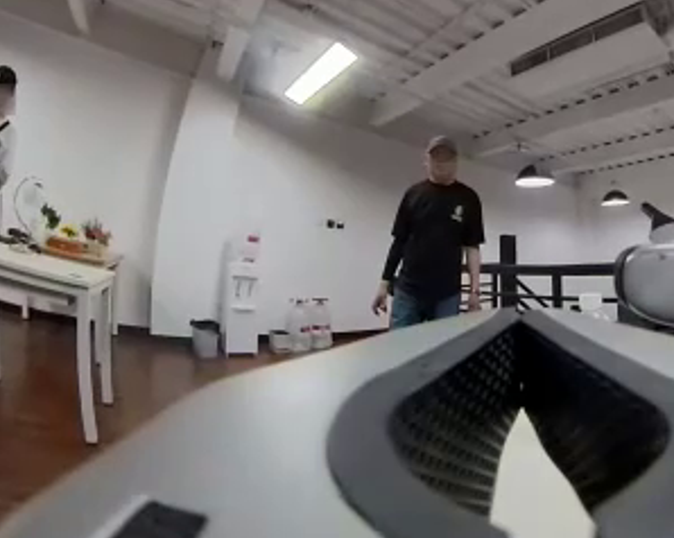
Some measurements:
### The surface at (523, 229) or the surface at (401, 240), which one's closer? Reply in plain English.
Pretty sure it's the surface at (401, 240).

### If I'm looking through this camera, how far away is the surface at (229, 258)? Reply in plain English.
Around 3.6 m.

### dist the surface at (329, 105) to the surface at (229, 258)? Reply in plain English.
2.0 m or so.

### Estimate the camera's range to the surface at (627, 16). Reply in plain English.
I'd say 1.3 m.

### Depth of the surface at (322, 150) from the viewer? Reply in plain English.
Maybe 4.0 m.

